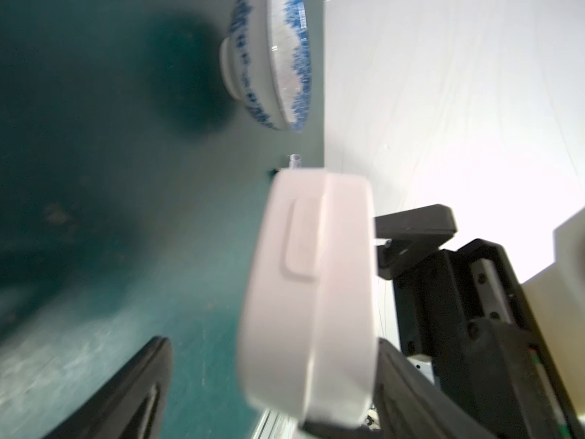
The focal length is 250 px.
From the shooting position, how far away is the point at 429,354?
0.161 metres

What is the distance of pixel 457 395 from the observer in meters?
0.141

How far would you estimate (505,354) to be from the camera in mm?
124

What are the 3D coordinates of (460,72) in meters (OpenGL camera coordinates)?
(0.377, 0.313, -0.588)

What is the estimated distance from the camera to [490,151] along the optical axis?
1.958ft

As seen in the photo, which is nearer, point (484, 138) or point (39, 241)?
point (39, 241)

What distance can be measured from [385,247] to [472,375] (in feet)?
0.247

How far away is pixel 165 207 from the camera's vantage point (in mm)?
142

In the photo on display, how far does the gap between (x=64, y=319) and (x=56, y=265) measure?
0.022 meters

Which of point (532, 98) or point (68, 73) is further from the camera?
point (532, 98)

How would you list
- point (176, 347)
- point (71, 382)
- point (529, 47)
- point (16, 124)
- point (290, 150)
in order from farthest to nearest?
point (529, 47) > point (290, 150) > point (176, 347) > point (71, 382) > point (16, 124)

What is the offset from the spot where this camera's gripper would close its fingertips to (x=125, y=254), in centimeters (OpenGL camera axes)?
(-7.6, 3.1, -2.2)

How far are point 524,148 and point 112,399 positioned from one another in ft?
2.532

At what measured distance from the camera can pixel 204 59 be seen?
17.0 centimetres

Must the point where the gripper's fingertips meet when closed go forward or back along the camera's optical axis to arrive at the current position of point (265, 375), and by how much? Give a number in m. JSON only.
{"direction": "back", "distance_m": 0.022}

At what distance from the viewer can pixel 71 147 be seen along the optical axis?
0.092m

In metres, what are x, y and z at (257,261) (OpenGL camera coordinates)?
(-0.012, -0.013, -0.079)

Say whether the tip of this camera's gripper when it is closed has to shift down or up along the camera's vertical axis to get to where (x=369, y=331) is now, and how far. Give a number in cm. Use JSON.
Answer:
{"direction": "up", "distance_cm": 1.8}

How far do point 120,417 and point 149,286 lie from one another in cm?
7.8

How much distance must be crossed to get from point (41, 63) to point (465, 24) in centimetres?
76.5

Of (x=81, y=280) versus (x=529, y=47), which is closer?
(x=81, y=280)

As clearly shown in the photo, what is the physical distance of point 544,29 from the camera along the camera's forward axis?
534 millimetres

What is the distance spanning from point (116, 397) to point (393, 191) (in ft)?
2.261

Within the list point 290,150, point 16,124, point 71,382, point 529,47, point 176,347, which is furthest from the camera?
point 529,47

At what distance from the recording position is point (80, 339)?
100 millimetres

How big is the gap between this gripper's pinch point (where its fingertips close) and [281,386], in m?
0.023

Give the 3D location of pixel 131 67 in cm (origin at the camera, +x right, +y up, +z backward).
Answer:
(-8.3, 7.3, -11.6)
